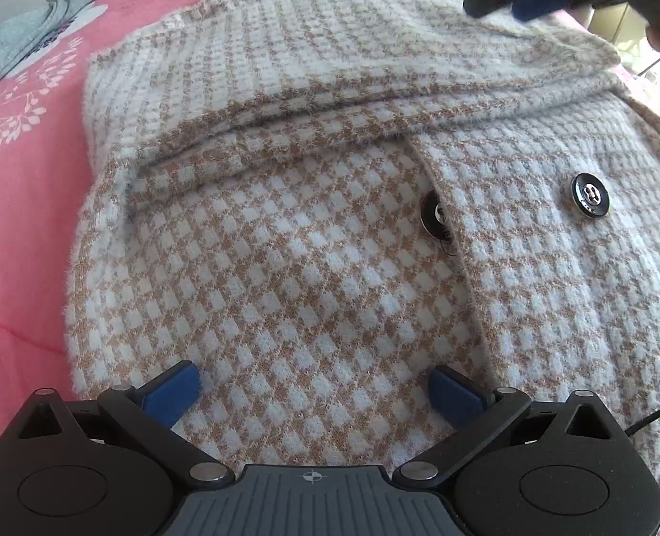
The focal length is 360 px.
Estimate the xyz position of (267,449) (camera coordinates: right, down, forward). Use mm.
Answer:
(-24, 72, 127)

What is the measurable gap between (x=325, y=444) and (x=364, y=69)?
0.190 metres

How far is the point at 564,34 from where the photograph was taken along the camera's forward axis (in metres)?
0.223

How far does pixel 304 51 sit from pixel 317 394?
204 millimetres

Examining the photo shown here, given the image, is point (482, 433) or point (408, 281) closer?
point (482, 433)

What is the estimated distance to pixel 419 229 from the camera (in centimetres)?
16.6

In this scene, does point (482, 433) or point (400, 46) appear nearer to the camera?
point (482, 433)

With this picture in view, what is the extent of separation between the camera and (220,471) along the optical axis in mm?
58

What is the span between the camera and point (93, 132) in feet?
0.611

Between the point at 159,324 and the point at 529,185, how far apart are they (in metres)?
0.200

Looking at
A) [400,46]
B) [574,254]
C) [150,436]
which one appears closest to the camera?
[150,436]

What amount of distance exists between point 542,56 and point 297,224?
9.79 inches

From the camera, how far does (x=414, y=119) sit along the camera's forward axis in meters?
0.182

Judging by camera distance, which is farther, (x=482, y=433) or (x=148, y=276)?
(x=148, y=276)

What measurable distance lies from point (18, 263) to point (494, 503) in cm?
26.4

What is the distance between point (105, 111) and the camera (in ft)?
0.598

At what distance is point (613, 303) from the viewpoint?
0.469ft

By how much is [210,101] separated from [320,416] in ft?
0.557

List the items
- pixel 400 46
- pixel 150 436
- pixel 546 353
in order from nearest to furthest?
pixel 150 436 < pixel 546 353 < pixel 400 46

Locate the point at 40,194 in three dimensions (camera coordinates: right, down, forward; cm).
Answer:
(-20.5, -5.6, 18.9)

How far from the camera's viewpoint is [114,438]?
0.074 meters

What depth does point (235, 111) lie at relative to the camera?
172mm

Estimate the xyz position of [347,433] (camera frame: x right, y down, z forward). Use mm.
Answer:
(7, 65, 131)
